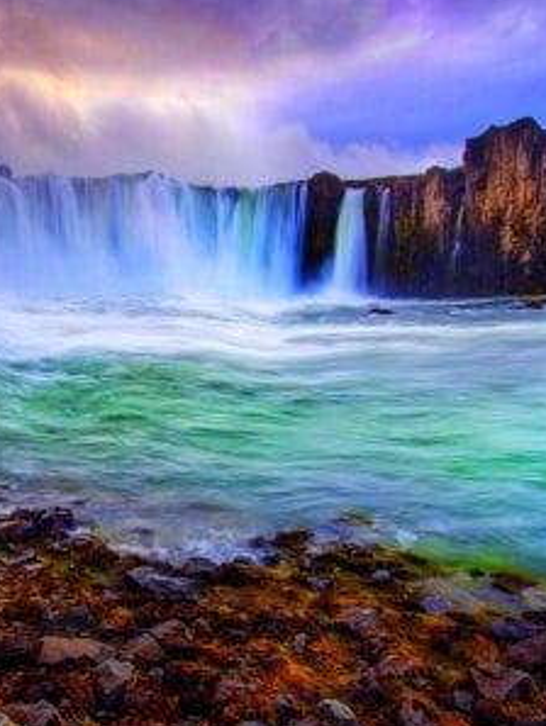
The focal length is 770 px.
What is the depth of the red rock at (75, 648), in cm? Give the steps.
Edge pixels: (38, 650), (113, 650)
Physical span ≈ 34.4 cm
Apparent span = 113 - 38 = 75 px
Depth = focal length · physical span / apparent span = 770 · 34.4 / 75 = 353.2 cm
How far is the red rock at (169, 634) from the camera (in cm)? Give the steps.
Edge pixels: (149, 635), (194, 635)
Physical span ≈ 22.5 cm
Apparent span = 194 - 149 = 45 px
Depth = focal length · physical span / apparent span = 770 · 22.5 / 45 = 385.0 cm
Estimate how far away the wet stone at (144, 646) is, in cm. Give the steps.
Edge pixels: (122, 650), (164, 650)
Physical span ≈ 20.0 cm
Apparent span = 164 - 122 = 42 px
Depth = focal length · physical span / apparent span = 770 · 20.0 / 42 = 366.7 cm
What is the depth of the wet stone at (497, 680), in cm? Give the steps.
Edge pixels: (472, 668), (527, 684)
Physical span ≈ 25.5 cm
Apparent span = √((527 - 472)² + (684 - 668)²) = 57 px
Depth = focal length · physical span / apparent span = 770 · 25.5 / 57 = 344.5 cm
